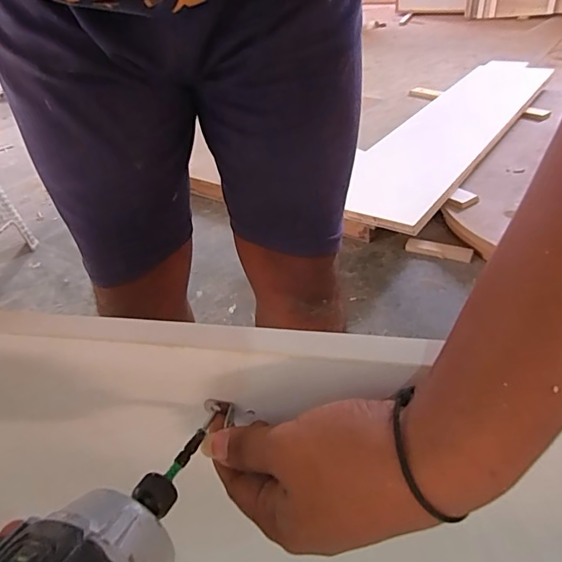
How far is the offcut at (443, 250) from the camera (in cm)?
123.3
